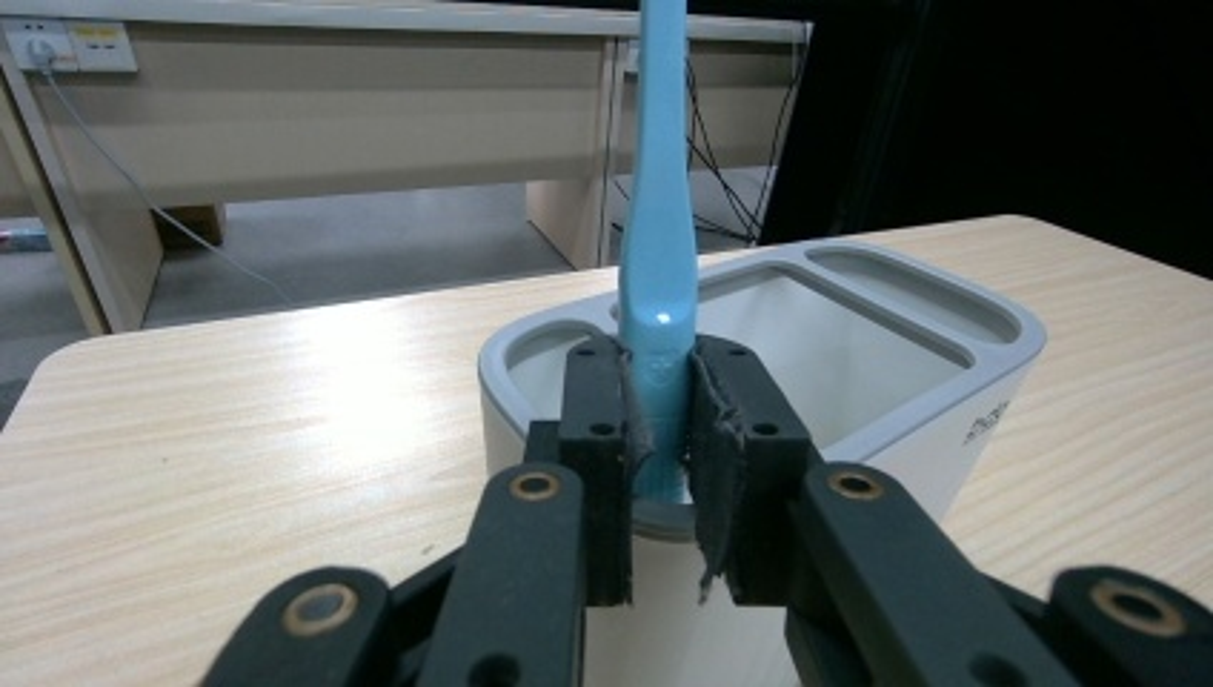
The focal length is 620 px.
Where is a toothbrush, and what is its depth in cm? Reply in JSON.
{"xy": [659, 279], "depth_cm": 9.4}
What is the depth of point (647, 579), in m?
0.090
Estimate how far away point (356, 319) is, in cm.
36.0
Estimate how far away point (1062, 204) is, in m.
1.092
